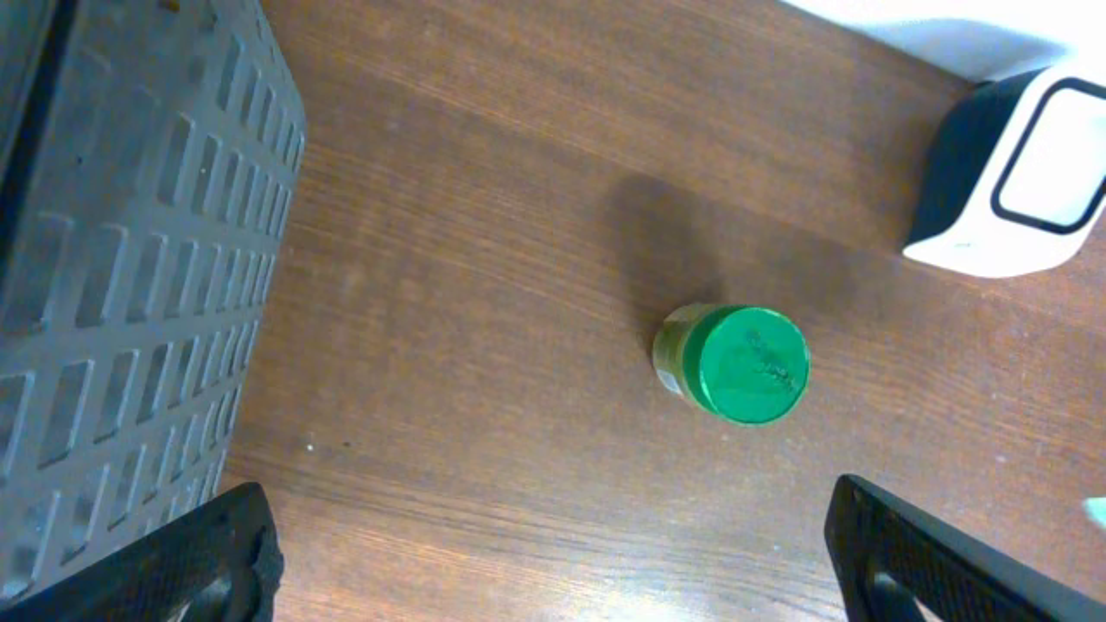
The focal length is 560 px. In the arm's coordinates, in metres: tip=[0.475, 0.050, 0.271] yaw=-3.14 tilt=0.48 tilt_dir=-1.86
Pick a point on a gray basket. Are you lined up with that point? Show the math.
Gray basket: at (151, 170)
Going straight down, the gripper lands at: (489, 364)
Offset right in the picture ≈ -0.106 m
Offset up in the picture ≈ 0.074 m
Picture right, in the arm's axes = (cos(yaw), sin(yaw)) = (cos(-3.14), sin(-3.14)) = (-1.000, -0.002)
Picture up, in the arm's axes = (-sin(yaw), cos(yaw)) = (0.002, -1.000)
Move = offset right * picture right + offset up * picture up = -0.106 * (-1.000, -0.002) + 0.074 * (0.002, -1.000) = (0.106, -0.074) m
Goal = tip + move = (0.475, 0.050) + (0.106, -0.074) = (0.581, -0.024) m
Length of the move = sqrt(0.106^2 + (-0.074)^2) = 0.129 m
Lined up (within 0.02 m)? 0.129 >= 0.02, so no
